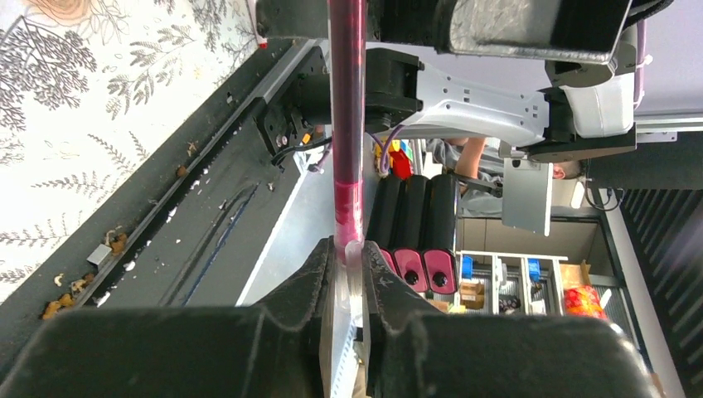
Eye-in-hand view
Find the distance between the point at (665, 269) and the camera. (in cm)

I'd estimate 349.2 centimetres.

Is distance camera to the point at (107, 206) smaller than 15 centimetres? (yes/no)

No.

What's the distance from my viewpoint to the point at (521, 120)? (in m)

It's roughly 0.438 metres from the lens.

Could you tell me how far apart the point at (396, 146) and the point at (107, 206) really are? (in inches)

About 28.3 inches apart.

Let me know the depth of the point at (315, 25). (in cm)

Looks like 15.6 centimetres.

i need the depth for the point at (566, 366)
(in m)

About 0.031 metres from the camera.

